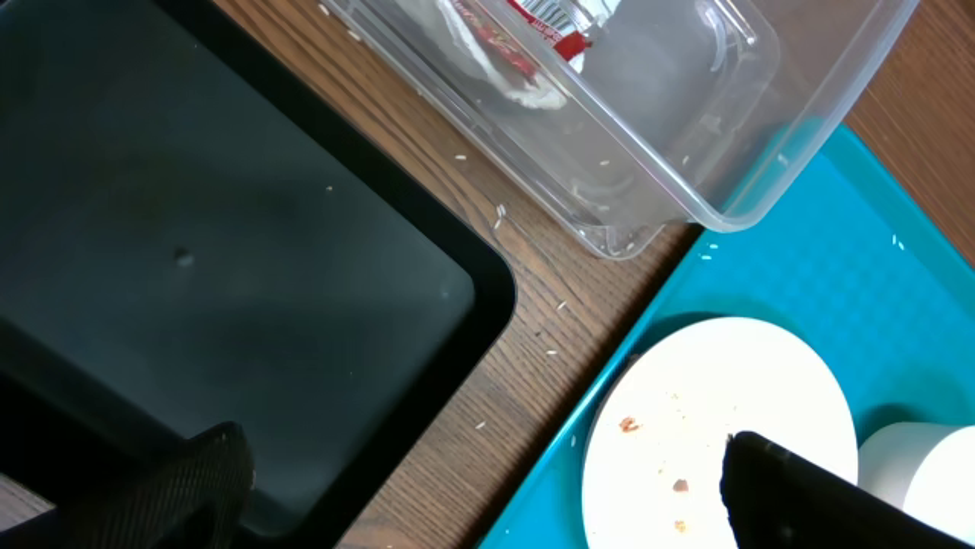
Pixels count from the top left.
Please identify which of the black tray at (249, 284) and the white plate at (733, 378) is closest to the gripper fingertips. Answer: the black tray
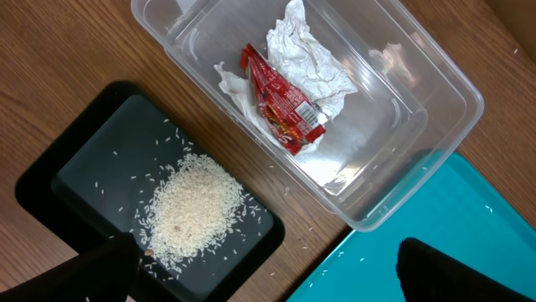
Please identify which of the black tray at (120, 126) and the red wrapper is closest to the gripper fingertips. Answer: the red wrapper
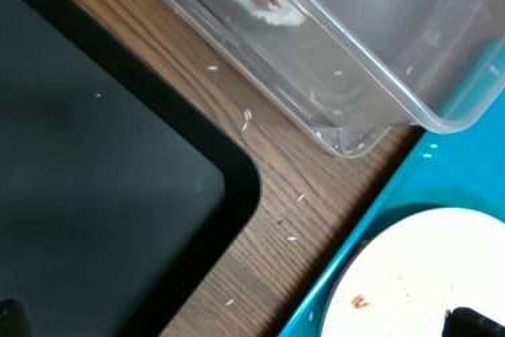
Please identify which of the white plate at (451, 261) and the black tray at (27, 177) is closest to the gripper fingertips. Answer: the black tray
